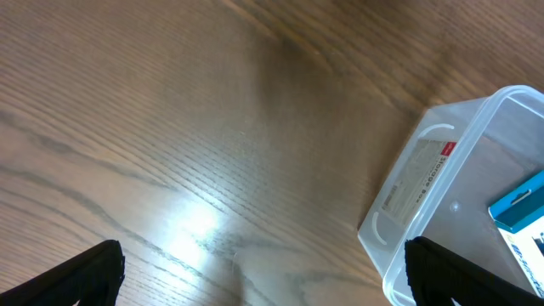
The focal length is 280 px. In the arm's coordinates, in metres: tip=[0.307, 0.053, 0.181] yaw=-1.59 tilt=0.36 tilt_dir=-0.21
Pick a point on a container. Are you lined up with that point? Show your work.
Container: at (486, 158)
Spot straight below the gripper: (259, 167)
Error right in the picture ≈ 0.247 m
Error up in the picture ≈ 0.011 m
Picture right, in the arm's axes = (cos(yaw), sin(yaw)) = (cos(-1.59), sin(-1.59)) = (-0.019, -1.000)
Picture up, in the arm's axes = (-sin(yaw), cos(yaw)) = (1.000, -0.019)
Move = error right × picture right + error up × picture up = 0.247 × (-0.019, -1.000) + 0.011 × (1.000, -0.019) = (0.006, -0.247) m
Target = tip + move = (0.307, 0.053) + (0.006, -0.247) = (0.313, -0.194) m
Length of the move = √(0.006² + (-0.247)²) = 0.247 m
Lined up (within 0.02 m)? 0.247 ≥ 0.02, so no
